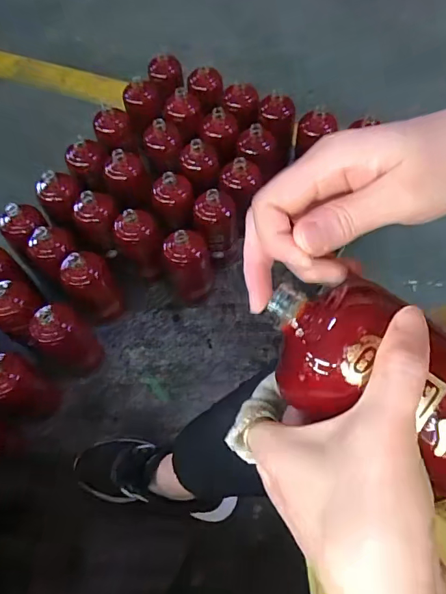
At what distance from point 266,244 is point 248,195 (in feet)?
2.151

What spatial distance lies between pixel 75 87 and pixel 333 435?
1594 mm

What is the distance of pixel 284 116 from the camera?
3.113 feet

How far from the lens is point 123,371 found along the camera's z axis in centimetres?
83.5

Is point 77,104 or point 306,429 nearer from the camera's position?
point 306,429

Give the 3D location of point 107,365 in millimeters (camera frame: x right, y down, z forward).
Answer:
(-223, 133, 836)

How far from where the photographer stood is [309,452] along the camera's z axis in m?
0.195

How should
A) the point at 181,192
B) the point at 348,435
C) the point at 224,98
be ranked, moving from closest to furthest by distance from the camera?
the point at 348,435 → the point at 181,192 → the point at 224,98

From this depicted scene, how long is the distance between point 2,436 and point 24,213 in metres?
0.404

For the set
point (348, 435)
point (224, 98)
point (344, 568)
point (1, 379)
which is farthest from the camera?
point (224, 98)

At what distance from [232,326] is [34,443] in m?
0.410

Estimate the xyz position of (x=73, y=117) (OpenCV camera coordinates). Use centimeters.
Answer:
(-50.5, -60.6, 146.0)

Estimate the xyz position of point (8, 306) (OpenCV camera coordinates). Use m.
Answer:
(-0.370, 0.016, 0.745)

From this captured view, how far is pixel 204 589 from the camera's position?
72.5 cm

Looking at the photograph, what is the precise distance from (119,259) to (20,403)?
1.094ft

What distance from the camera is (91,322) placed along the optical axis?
87.0cm

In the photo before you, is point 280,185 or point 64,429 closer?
point 280,185

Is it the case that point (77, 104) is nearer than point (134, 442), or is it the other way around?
point (134, 442)

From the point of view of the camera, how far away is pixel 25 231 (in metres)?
0.829

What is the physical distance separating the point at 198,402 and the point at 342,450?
0.632m

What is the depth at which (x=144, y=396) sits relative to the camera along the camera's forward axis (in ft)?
2.646

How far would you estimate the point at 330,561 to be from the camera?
0.164 meters

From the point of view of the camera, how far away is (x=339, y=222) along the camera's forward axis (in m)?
0.213
